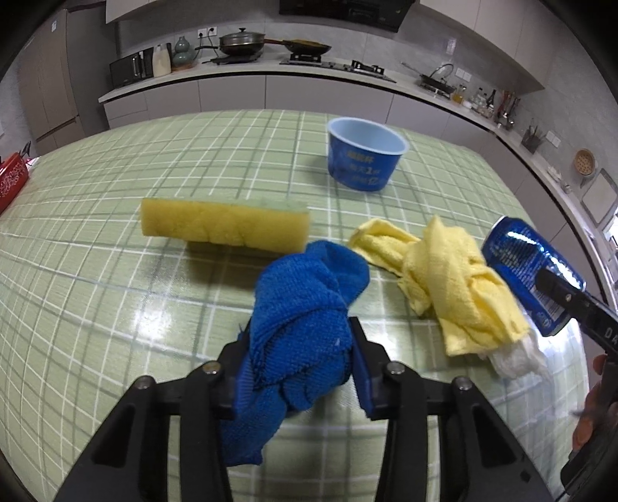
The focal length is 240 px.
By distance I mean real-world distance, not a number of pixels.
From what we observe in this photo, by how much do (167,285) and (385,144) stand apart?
9.76 inches

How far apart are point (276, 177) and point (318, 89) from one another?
4.250 feet

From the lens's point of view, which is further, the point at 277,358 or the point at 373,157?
the point at 373,157

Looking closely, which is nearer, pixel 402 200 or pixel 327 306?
pixel 327 306

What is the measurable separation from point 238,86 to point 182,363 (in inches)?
59.93

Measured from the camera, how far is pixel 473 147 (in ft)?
4.150

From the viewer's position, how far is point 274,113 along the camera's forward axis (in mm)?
334

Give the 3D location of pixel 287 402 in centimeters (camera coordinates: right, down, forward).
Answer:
(-0.6, 6.0, 8.9)

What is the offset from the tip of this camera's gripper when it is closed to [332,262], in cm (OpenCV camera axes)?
(1.9, -3.6, 1.4)

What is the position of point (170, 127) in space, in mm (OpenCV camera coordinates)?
(-219, -226, 299)

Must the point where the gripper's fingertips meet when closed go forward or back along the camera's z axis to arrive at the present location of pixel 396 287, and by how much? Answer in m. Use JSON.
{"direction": "forward", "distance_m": 0.032}

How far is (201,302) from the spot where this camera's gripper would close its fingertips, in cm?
6.7

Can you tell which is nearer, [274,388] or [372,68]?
[274,388]

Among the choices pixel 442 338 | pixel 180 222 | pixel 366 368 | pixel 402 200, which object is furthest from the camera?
pixel 402 200

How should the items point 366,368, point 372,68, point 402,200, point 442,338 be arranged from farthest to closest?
point 372,68 → point 402,200 → point 442,338 → point 366,368

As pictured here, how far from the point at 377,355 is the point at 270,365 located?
43 mm

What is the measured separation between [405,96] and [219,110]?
1.182 meters

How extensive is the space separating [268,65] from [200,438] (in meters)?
1.535

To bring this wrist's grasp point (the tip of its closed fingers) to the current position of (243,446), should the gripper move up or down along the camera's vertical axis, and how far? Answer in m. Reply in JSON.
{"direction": "down", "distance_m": 0.040}

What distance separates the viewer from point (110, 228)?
170 millimetres

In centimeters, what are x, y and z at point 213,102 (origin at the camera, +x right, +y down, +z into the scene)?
(-56.4, -102.4, 117.0)

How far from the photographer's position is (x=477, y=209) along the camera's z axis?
24.1cm

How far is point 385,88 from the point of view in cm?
107.3

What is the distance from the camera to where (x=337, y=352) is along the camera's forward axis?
3.54 inches

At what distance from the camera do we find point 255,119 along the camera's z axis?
31.2 centimetres

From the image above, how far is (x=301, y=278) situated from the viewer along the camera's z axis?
10.5 centimetres

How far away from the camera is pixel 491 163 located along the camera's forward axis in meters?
1.205
